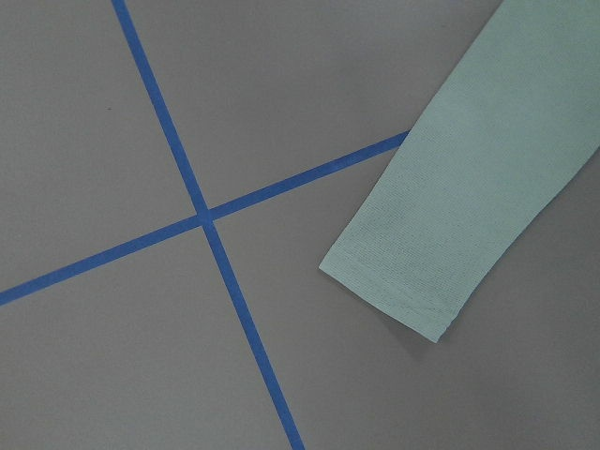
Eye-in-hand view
Input: From the camera, how far is point (167, 249)?
Output: approximately 36.5 cm
Input: From the camera, how far is point (502, 24)?
Output: approximately 38.9 cm
Input: From the camera, how far is point (56, 333)?
Output: approximately 35.7 cm
Input: From the camera, how far is point (283, 122)?
Output: approximately 37.5 cm
Input: From the camera, how far is point (556, 170)?
Output: approximately 38.7 cm
Input: From the camera, how far is point (320, 430)?
Output: approximately 36.9 cm
Input: I need the actual distance from point (320, 430) to point (283, 122), not the on-screen one.
Output: approximately 26.4 cm
